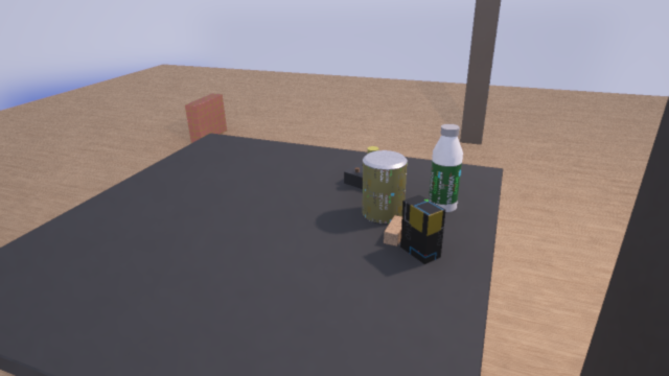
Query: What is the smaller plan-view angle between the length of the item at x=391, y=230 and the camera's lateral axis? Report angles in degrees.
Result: 66
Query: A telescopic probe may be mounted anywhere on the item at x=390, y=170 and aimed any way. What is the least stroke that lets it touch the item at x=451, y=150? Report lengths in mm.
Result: 54
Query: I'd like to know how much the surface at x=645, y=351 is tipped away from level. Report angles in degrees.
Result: 90
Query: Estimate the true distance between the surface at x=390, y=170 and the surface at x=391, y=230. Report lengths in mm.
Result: 96
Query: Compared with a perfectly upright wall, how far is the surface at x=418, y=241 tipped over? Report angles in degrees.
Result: 0
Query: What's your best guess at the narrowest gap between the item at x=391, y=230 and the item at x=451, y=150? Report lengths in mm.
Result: 86
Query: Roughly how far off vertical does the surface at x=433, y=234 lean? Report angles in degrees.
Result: 0
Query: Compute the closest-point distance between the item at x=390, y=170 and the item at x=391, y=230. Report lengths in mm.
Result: 7
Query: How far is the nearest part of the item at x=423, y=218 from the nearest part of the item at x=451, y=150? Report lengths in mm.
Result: 109
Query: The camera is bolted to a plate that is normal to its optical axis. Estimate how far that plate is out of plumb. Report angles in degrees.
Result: 27
